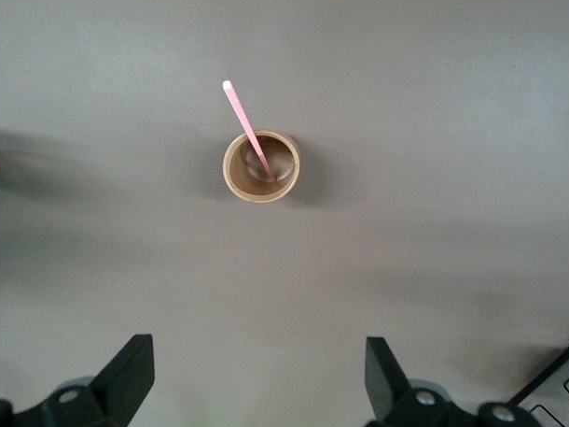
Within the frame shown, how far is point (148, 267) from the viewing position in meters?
0.566

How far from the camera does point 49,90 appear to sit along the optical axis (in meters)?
0.512

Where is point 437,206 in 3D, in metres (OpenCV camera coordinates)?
(0.219, -0.009, 0.513)

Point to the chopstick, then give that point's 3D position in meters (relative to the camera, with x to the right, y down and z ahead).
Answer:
(245, 128), at (-0.039, -0.085, 0.362)

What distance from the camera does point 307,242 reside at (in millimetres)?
539

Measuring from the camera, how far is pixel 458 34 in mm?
460

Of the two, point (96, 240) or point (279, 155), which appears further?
point (96, 240)

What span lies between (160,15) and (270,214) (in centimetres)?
30.7

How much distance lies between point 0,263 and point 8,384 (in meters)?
0.229

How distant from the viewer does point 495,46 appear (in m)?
0.461

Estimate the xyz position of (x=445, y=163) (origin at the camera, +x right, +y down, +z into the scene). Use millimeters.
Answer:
(224, -70, 499)

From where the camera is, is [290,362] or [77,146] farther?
[290,362]

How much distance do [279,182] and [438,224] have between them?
9.42 inches

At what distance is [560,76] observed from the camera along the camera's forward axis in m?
0.463

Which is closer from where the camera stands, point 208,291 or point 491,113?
point 491,113

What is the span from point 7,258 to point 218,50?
0.470m

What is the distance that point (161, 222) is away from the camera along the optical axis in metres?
0.547

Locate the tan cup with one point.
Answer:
(260, 166)

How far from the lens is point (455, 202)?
1.674ft
